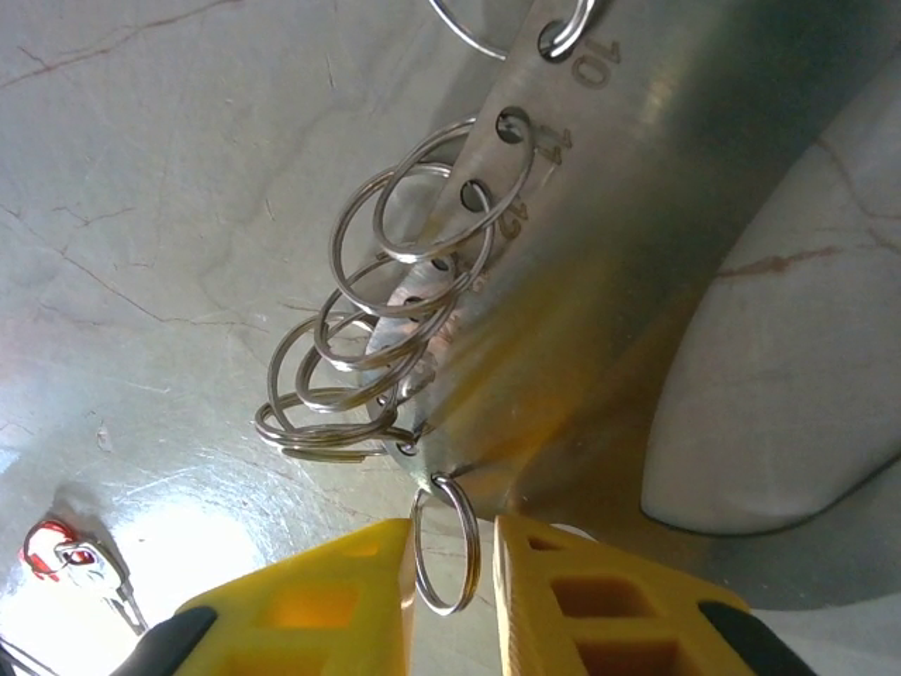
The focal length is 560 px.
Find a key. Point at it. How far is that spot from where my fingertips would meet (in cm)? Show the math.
Where the fingertips would meet: at (452, 548), depth ~ 9.3 cm
Key: at (102, 576), depth ~ 18.7 cm
Ahead = object depth - fingertip depth = 18.7 - 9.3 = 9.4 cm
Right of the fingertips ~ -11.8 cm
Down from the fingertips ~ 4.6 cm
Straight-line distance = sqrt(ahead**2 + right**2 + down**2) = sqrt(9.4**2 + (-11.8)**2 + 4.6**2) = 15.8 cm
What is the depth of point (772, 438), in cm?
7.2
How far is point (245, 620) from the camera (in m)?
0.06
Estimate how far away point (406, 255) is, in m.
0.08
